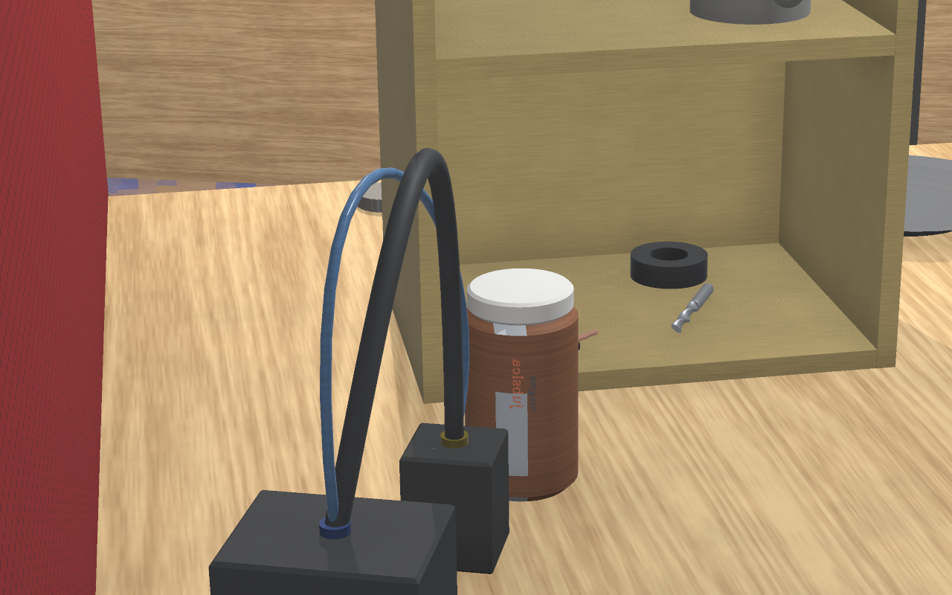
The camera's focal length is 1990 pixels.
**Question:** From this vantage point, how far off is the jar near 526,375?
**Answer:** 1.26 meters.

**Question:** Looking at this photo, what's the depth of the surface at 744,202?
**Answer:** 1.71 meters.

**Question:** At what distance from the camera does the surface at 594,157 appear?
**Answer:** 1.67 meters.

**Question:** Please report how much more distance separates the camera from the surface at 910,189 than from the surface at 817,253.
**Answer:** 0.28 meters.

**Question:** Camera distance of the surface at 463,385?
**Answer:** 1.21 meters.

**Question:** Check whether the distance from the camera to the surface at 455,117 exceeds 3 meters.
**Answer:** Nope.

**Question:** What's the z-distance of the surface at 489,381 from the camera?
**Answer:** 1.27 meters.

